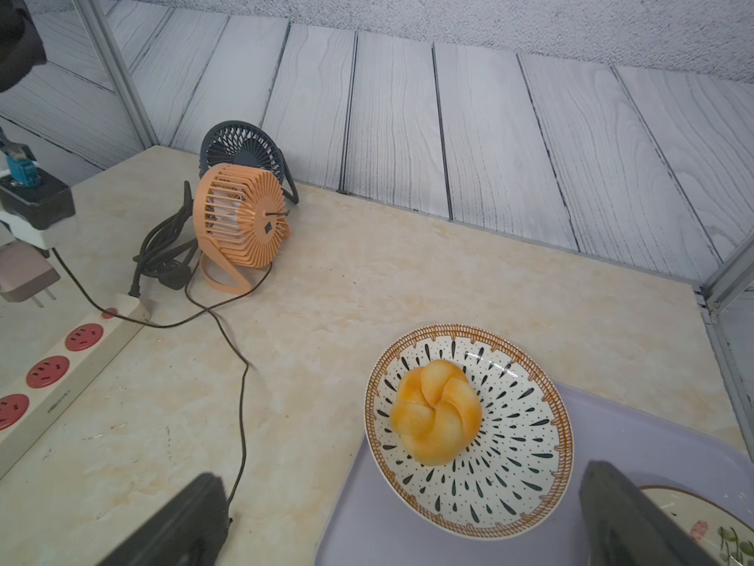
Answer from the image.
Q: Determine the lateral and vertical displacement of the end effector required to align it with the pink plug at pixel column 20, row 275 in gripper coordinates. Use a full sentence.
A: To line the gripper up with the pink plug at pixel column 20, row 275 in its own frame, it should move 355 millimeters left and 46 millimeters down.
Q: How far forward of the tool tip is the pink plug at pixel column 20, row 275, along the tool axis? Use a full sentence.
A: Projected onto the approach axis, the distance from the fingertips to the pink plug at pixel column 20, row 275 comes to 227 millimeters.
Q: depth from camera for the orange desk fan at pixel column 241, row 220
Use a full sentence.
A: The camera is separated from the orange desk fan at pixel column 241, row 220 by 418 millimeters.
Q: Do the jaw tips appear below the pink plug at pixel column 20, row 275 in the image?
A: Yes.
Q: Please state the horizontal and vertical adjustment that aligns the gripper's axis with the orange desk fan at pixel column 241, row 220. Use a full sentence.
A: To line the gripper up with the orange desk fan at pixel column 241, row 220 in its own frame, it should move 185 millimeters left and 30 millimeters down.
